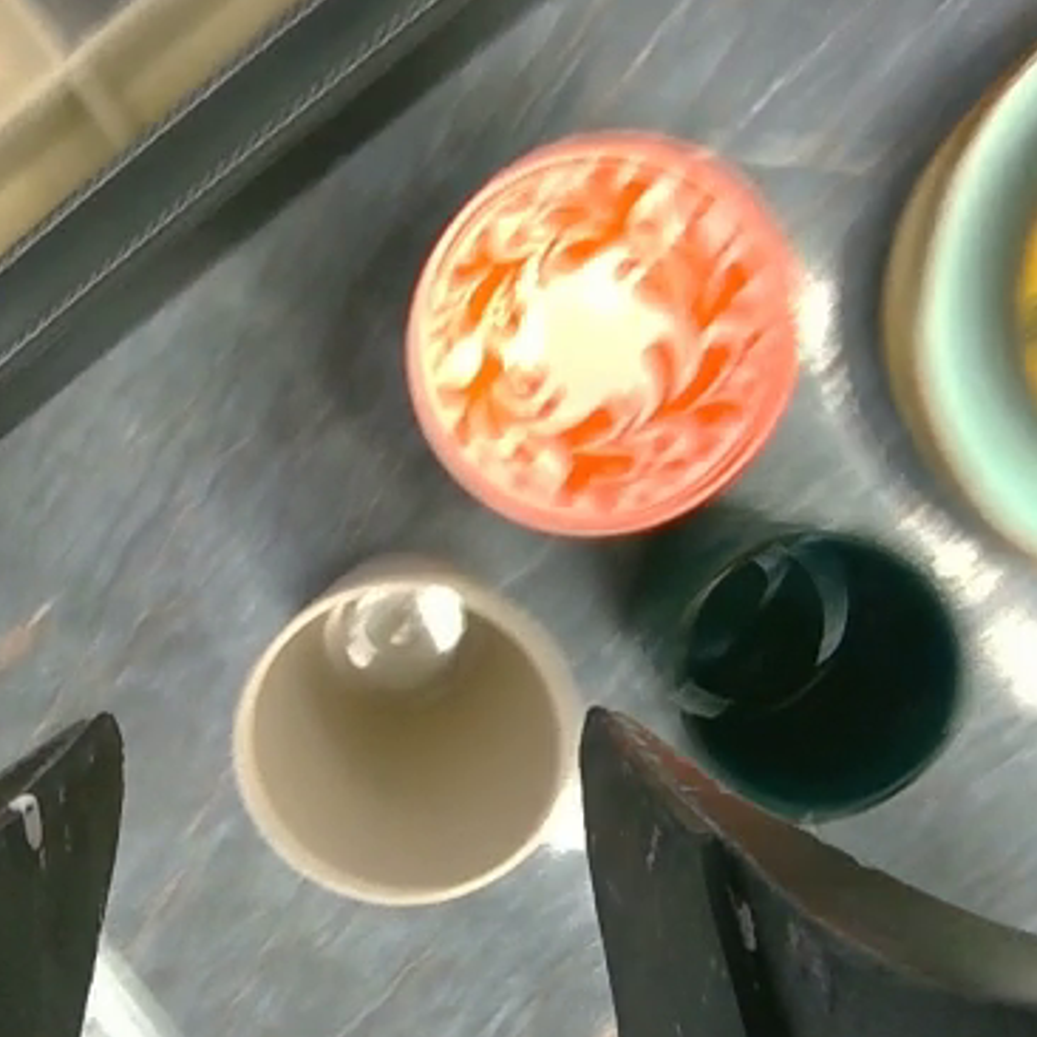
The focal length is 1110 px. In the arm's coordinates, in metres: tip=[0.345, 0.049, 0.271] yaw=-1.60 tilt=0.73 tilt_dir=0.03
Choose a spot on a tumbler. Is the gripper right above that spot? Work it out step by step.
Tumbler: at (403, 726)
Going straight down, the gripper lands at: (399, 543)
Gap right in the picture ≈ 0.003 m
Gap up in the picture ≈ -0.059 m
Picture right, in the arm's axes = (cos(yaw), sin(yaw)) = (cos(-1.60), sin(-1.60)) = (-0.029, -1.000)
Picture up, in the arm's axes = (-sin(yaw), cos(yaw)) = (1.000, -0.029)
Move = gap right × picture right + gap up × picture up = 0.003 × (-0.029, -1.000) + (-0.059) × (1.000, -0.029) = (-0.059, -0.001) m
New position = tip + move = (0.345, 0.049) + (-0.059, -0.001) = (0.286, 0.048) m
Distance to move = √((-0.059)² + (-0.001)²) = 0.059 m
Lined up (within 0.02 m)? 0.059 ≥ 0.02, so no
